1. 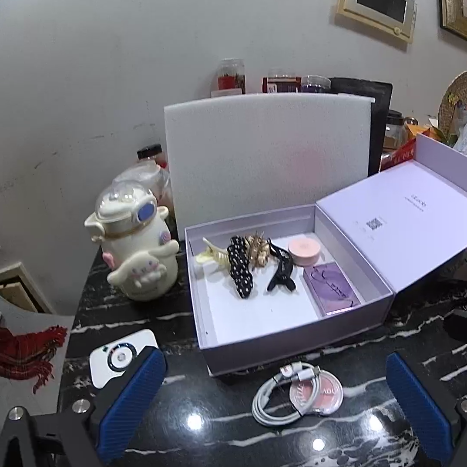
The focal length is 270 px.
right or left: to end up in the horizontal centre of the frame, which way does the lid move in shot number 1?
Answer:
right
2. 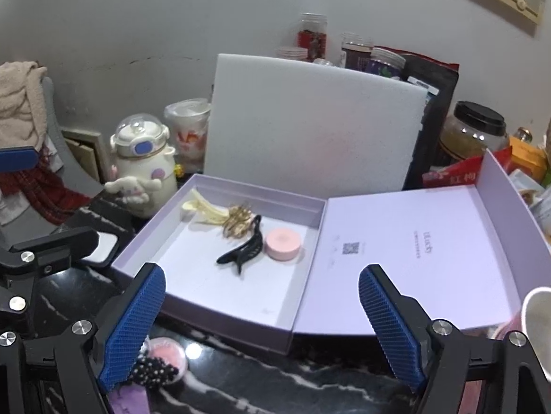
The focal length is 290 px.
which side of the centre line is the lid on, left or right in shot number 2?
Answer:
left
